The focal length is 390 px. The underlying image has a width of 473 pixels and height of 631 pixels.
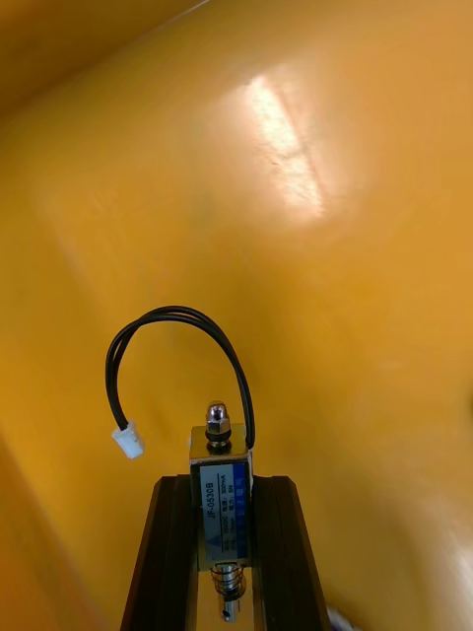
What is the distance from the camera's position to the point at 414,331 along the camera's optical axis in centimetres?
12.0

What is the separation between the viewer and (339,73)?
11.1cm

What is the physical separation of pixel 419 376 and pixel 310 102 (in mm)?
90

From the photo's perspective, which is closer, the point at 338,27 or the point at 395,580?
the point at 338,27

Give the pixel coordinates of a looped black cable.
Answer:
(175, 317)

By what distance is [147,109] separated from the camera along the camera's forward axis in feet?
0.382

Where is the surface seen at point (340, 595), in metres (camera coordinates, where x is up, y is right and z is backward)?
(-0.102, 0.040, -0.135)

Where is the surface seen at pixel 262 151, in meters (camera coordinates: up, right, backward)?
(0.046, 0.011, -0.116)

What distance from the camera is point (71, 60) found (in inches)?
4.36

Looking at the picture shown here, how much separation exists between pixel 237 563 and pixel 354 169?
0.111 metres

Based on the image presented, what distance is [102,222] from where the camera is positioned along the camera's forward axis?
0.122m

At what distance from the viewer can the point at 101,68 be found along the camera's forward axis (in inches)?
4.56

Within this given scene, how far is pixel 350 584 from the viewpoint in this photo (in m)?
0.134

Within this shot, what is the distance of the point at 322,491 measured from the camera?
5.10 inches

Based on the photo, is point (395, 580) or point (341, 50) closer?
point (341, 50)

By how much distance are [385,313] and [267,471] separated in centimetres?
6.5

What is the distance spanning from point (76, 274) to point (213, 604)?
0.127 meters
